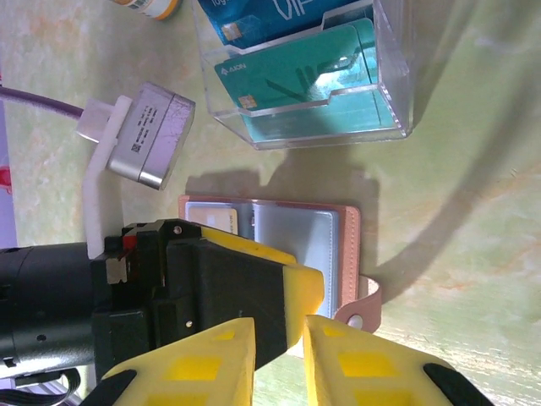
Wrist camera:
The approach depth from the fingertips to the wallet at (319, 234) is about 10.2 centimeters.
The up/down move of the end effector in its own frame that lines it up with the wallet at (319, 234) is 2.8 centimeters down.
